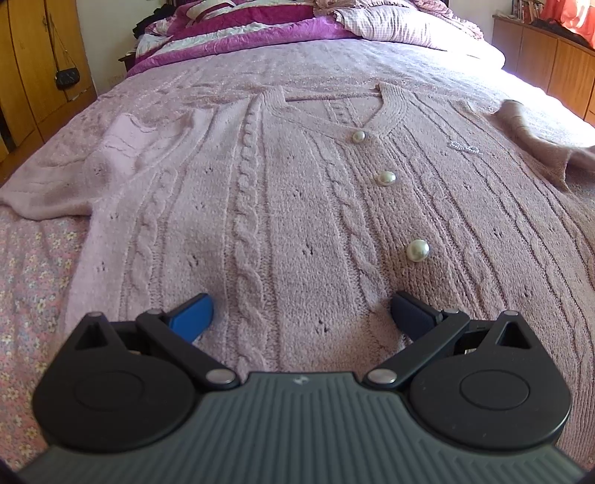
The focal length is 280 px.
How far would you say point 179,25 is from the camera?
133.1cm

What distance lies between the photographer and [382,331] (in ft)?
0.420

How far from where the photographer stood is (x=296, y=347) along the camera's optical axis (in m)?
0.124

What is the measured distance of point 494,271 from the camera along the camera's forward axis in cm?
14.4

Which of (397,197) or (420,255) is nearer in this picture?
(420,255)

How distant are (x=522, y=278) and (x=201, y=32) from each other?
5.774 feet

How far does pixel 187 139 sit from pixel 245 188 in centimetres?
13.2

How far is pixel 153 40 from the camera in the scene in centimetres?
134.9

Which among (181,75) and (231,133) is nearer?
(231,133)

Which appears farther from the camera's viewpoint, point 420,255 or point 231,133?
point 231,133

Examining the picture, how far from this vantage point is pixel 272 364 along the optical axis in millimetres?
119

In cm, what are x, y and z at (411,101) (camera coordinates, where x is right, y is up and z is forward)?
(15.2, 17.8, 33.4)

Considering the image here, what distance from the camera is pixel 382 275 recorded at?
0.151 meters

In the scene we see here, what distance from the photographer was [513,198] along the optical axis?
193 mm

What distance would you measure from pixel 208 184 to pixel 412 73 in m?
0.559

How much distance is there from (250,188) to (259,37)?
1054 mm

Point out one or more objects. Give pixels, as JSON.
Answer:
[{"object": "wardrobe", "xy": [34, 73]}, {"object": "pink cable-knit cardigan", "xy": [297, 208]}]

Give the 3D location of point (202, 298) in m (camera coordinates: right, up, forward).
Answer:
(-0.049, -0.034, 0.126)
